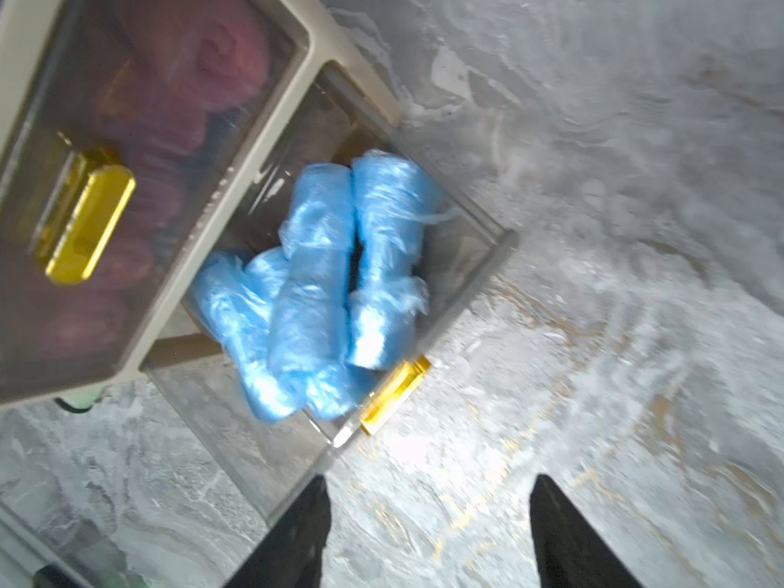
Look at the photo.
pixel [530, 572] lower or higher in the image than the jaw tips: lower
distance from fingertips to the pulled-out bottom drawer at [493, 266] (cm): 13.4
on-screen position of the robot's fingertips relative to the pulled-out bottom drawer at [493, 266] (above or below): below
